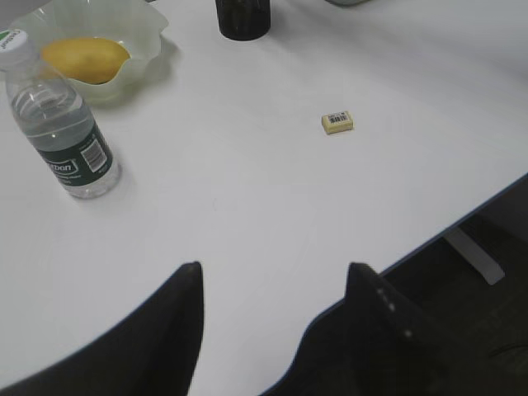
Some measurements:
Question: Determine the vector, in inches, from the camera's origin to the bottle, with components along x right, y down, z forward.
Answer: (-6.8, -1.7, 14.1)

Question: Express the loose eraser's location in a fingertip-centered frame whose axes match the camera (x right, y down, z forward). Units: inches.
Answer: (3.3, -4.1, 13.6)

